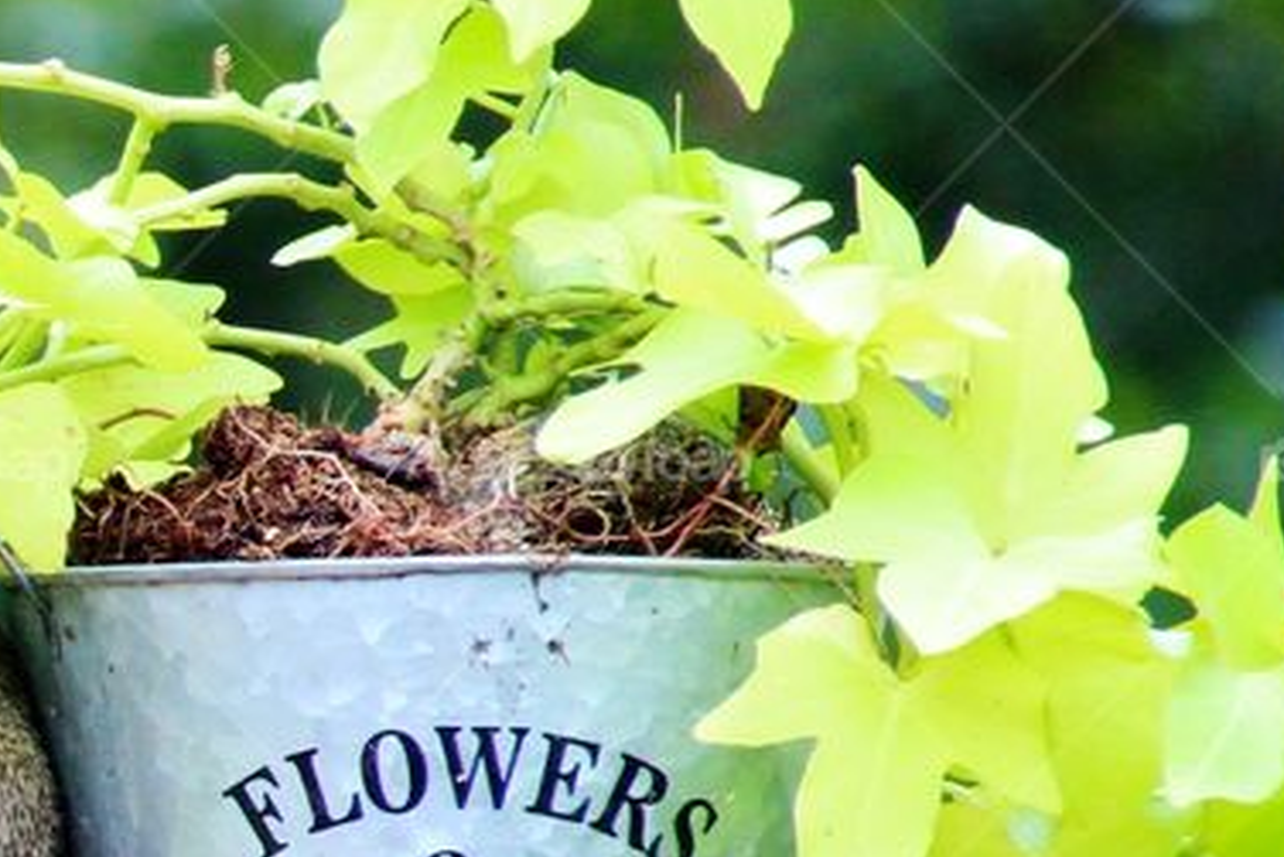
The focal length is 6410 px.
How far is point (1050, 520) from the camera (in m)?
1.23
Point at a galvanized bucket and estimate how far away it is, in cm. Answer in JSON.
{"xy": [425, 831], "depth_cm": 129.7}
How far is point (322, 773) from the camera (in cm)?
130.0
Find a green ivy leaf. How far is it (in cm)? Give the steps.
Location: (988, 520)
Edge pixels: (780, 537), (1155, 520)
Size in the image = √((1155 − 780)² + (537 − 520)²) = 375 px
Real size ≈ 7.2 cm
Distance = focal length × real size / size in the image = 6410 × 7.2 / 375 = 123.1 cm
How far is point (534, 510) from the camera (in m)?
1.31
